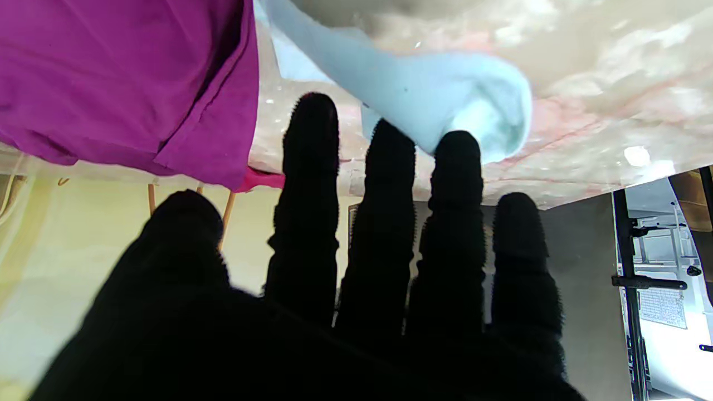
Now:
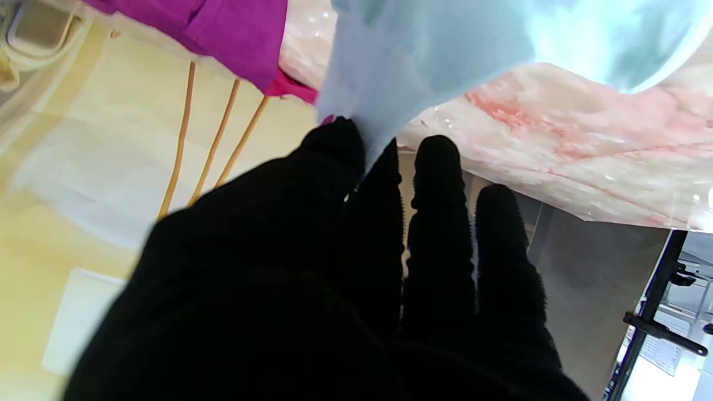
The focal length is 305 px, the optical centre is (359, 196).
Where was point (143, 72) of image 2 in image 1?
[100, 209]
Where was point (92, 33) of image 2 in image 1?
[37, 187]
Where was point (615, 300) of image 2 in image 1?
[597, 269]
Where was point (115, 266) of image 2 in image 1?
out of view
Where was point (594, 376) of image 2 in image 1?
[613, 347]
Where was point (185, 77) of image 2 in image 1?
[145, 201]
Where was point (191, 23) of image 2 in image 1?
[161, 152]
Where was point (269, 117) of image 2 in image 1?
[239, 213]
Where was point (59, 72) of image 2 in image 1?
[9, 236]
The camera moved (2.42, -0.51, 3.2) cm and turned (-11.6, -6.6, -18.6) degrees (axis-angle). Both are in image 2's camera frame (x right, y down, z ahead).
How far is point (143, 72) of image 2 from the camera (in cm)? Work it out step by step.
Match in image 1: (100, 209)
Lens distortion: small
With the camera's turn undone = (100, 209) rotated by (11.6, 6.6, 18.6) degrees = (165, 75)
Disparity in x = 165 - 143 = 22 px
Pixels from centre = 165 - 359 = -194 px
Depth = (focal length × move right - pixels from centre × move ahead) / disparity = (305 × 2.42 - (-194) × 3.2) / 22 = (738.1 - (-620.8)) / 22 = 1358.9 / 22 = 61.8 cm
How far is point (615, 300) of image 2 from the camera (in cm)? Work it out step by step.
Match in image 1: (597, 269)
Lens distortion: small
With the camera's turn undone = (597, 269) rotated by (11.6, 6.6, 18.6) degrees = (614, 291)
Disparity in y = 291 - 300 = -9 px, too small to triangulate
Depth by eye ≈ 52.4 cm
